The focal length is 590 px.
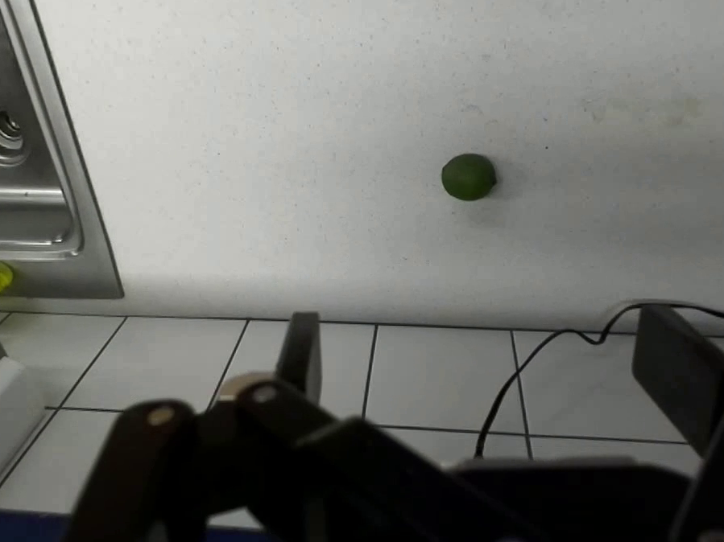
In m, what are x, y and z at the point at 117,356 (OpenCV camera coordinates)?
(-0.358, 0.126, 0.868)

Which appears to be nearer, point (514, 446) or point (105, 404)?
point (514, 446)

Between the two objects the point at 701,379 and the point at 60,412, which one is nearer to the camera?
the point at 701,379

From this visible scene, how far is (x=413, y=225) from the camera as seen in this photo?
0.804 meters

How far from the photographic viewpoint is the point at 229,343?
2.893ft

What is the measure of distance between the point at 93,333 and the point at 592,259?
75.0cm

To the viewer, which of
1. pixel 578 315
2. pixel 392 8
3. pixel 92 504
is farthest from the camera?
pixel 578 315

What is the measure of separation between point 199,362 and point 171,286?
0.137 meters

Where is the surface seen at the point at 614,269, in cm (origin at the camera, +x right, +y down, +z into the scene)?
(34.7, -0.2, 80.6)

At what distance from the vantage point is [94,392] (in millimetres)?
803

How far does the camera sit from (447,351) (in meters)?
0.846

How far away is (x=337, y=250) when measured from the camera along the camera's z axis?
2.754 ft

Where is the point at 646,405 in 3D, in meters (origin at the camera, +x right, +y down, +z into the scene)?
(0.359, 0.170, 0.742)

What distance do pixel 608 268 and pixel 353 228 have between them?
0.355 m

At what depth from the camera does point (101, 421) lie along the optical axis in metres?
0.756

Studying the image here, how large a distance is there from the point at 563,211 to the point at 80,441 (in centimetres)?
67.8

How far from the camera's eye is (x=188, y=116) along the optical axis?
75.6 centimetres

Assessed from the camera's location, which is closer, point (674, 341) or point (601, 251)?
point (674, 341)

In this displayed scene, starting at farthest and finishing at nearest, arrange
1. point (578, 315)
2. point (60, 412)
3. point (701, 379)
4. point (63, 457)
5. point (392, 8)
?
1. point (578, 315)
2. point (60, 412)
3. point (63, 457)
4. point (392, 8)
5. point (701, 379)

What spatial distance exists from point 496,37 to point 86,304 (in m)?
0.733

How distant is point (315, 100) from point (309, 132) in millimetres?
42

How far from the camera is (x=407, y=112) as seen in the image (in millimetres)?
720

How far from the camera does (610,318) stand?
84.8 centimetres
